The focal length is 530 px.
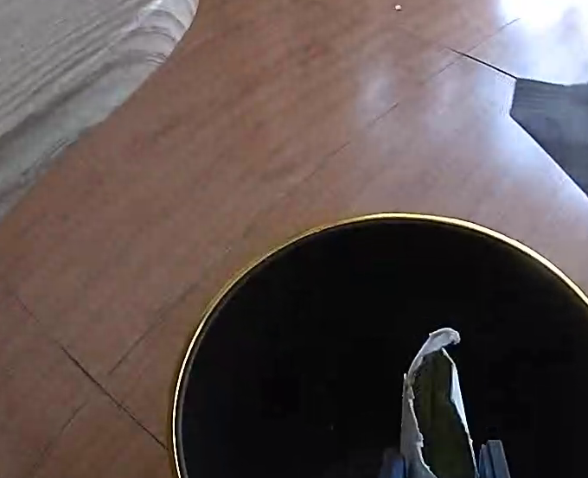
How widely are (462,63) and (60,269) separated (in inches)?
28.74

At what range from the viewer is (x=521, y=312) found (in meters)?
0.310

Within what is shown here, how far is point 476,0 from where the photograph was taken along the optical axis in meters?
1.076

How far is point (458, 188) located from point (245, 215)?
0.282 meters

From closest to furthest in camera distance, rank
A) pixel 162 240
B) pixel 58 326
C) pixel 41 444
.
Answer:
pixel 41 444
pixel 58 326
pixel 162 240

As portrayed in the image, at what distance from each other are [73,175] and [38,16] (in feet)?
2.264

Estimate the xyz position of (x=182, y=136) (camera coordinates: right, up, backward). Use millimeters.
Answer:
(-175, 158, -794)

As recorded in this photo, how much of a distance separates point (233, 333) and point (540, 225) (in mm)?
498

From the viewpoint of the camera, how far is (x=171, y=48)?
0.135 meters

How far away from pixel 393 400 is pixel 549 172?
0.461 metres

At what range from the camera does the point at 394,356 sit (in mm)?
407

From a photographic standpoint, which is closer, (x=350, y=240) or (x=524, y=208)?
(x=350, y=240)

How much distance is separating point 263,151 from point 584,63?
66.3 centimetres

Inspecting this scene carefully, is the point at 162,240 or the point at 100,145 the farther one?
the point at 100,145

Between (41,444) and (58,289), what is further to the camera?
(58,289)

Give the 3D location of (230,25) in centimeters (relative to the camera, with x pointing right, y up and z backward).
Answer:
(-14.8, 43.1, -101.7)

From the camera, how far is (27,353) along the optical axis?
577 mm

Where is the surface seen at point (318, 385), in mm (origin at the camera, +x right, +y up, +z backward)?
(18, -115, -409)

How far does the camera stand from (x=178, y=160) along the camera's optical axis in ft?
2.491

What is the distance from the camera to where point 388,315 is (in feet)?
1.228

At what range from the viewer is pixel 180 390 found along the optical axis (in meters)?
0.255

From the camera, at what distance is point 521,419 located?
0.351m

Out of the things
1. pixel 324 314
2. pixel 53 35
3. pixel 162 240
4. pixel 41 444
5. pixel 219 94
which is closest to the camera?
pixel 53 35
